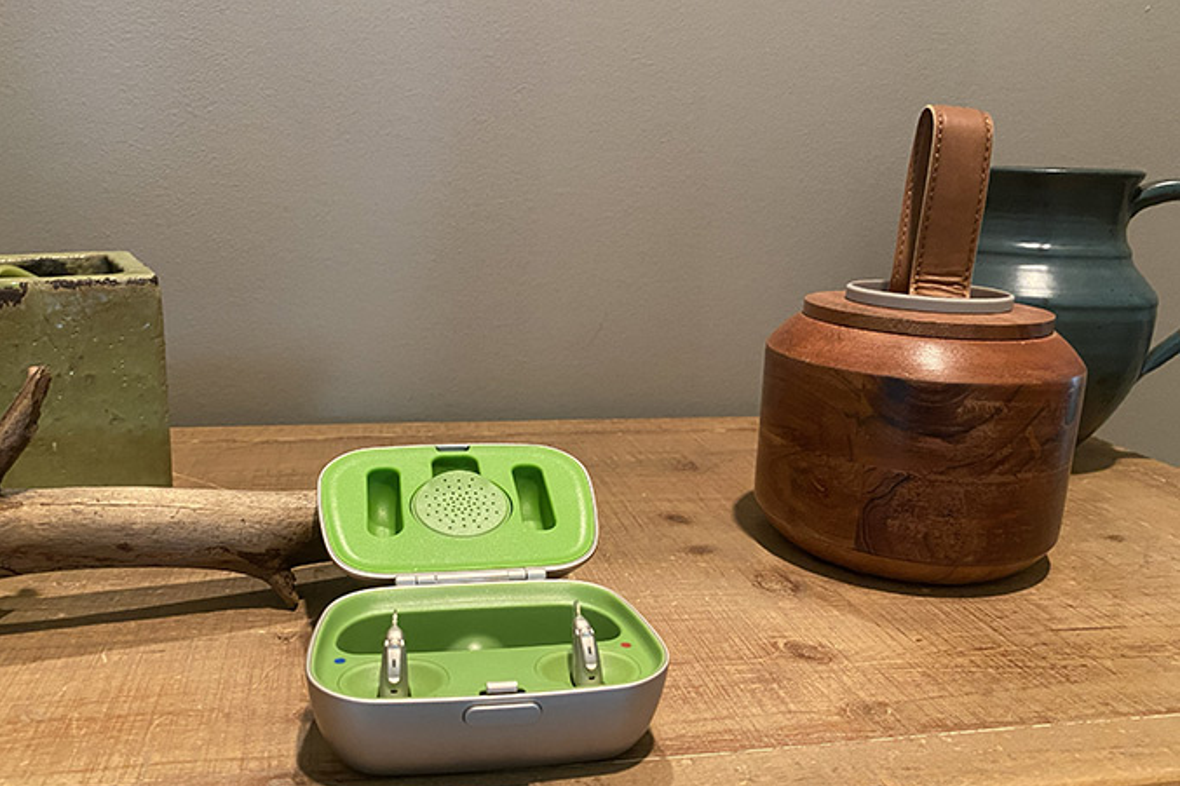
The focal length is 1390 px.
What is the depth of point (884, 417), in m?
0.44
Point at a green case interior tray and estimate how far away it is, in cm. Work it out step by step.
Position in the image: (480, 638)
Endpoints: (312, 642), (654, 635)
Size in pixels = √((654 - 312)² + (642 - 635)²) = 342 px
Physical size ≈ 9.7 cm
Depth = focal length · physical size / size in pixels = 1390 · 9.7 / 342 = 39.4 cm
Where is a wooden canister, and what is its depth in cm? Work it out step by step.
Position in the image: (922, 399)
Endpoints: (901, 577), (954, 110)
Size in pixels = √((954 - 901)² + (577 - 110)²) = 470 px
Physical size ≈ 15.0 cm
Depth = focal length · physical size / size in pixels = 1390 · 15.0 / 470 = 44.4 cm
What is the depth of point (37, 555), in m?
0.42
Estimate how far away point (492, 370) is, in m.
0.64
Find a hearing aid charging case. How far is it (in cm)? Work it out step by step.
Position in the image: (473, 616)
Endpoints: (358, 452), (574, 758)
Size in pixels = √((574 - 358)² + (758 - 452)²) = 375 px
Physical size ≈ 10.8 cm
Depth = focal length · physical size / size in pixels = 1390 · 10.8 / 375 = 40.0 cm
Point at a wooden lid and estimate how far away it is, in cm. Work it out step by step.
Position in the image: (929, 321)
Endpoints: (804, 311), (1051, 328)
Size in pixels = √((1051 - 804)² + (328 - 311)²) = 248 px
Physical size ≈ 8.0 cm
Depth = focal length · physical size / size in pixels = 1390 · 8.0 / 248 = 44.8 cm
